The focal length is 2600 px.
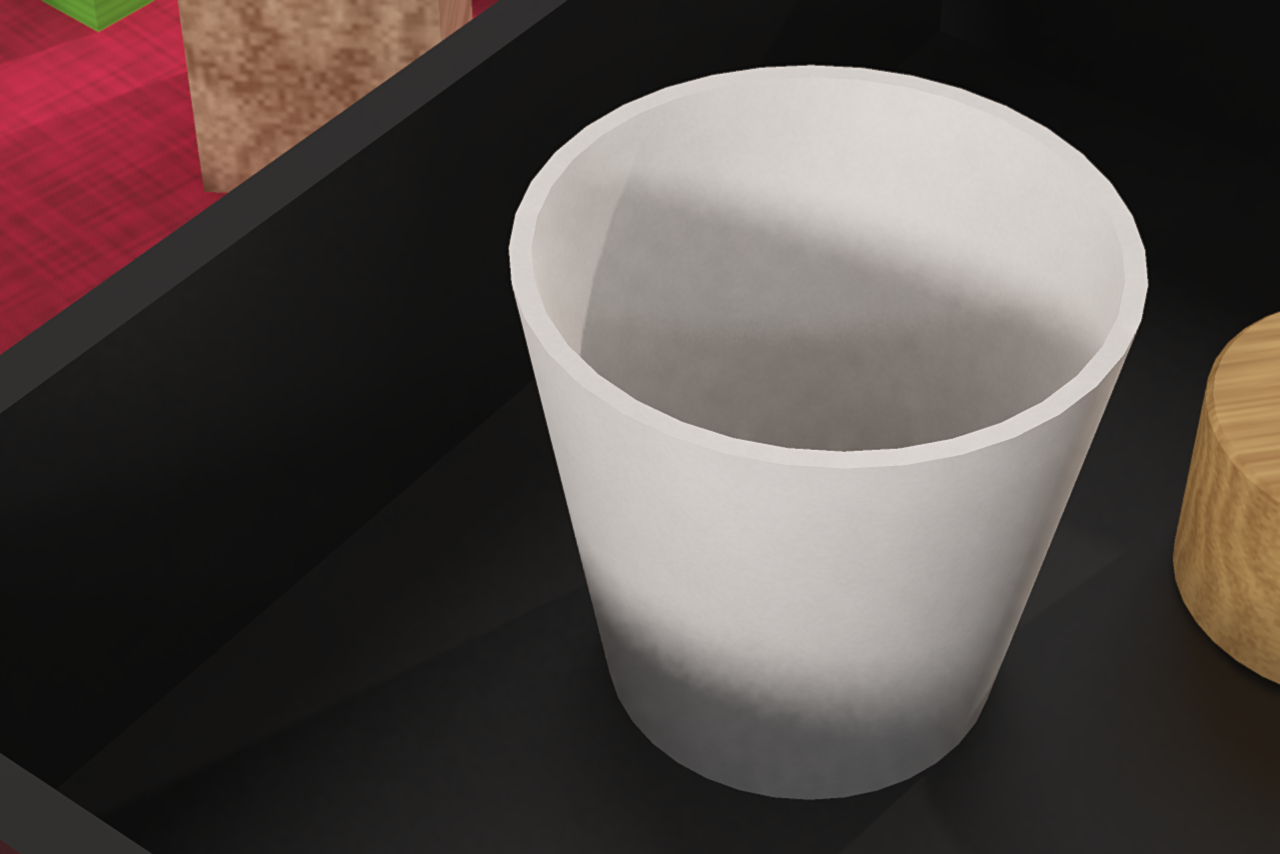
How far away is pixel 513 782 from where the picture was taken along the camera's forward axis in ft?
1.26

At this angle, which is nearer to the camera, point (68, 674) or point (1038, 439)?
point (1038, 439)

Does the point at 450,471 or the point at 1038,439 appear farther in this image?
the point at 450,471

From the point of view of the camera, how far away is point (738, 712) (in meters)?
0.37

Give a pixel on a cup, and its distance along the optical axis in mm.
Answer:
(824, 334), 404 mm

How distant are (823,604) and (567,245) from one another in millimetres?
65

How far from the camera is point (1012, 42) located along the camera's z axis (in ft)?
1.71

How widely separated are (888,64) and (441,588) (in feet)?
0.54

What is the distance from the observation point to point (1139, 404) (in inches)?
17.62

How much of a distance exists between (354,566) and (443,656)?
25 mm

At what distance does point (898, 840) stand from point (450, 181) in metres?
0.12

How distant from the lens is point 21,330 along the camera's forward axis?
0.47m

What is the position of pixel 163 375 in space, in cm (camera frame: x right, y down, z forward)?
(-6.7, -0.7, 36.4)

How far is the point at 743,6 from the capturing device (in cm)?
45.8

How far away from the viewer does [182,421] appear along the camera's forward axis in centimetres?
37.2

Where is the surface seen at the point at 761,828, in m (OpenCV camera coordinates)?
(0.018, 0.059, 0.379)

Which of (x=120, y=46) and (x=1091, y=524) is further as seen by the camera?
(x=120, y=46)

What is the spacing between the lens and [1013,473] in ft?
1.09
